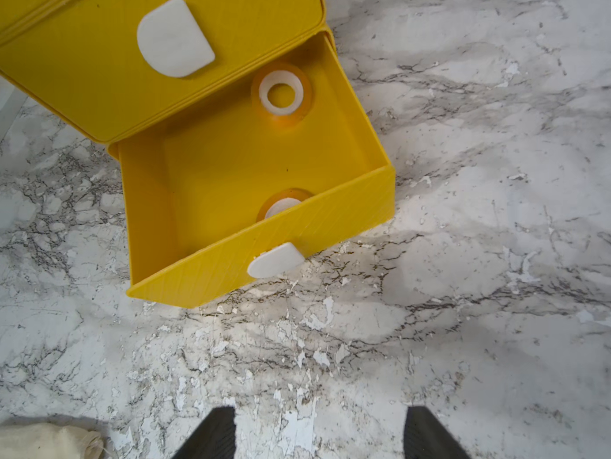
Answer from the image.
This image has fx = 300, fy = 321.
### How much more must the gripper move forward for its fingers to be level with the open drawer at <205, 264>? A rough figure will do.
11 cm

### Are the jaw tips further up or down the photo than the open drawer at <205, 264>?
Down

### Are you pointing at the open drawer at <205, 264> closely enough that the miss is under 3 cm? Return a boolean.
False

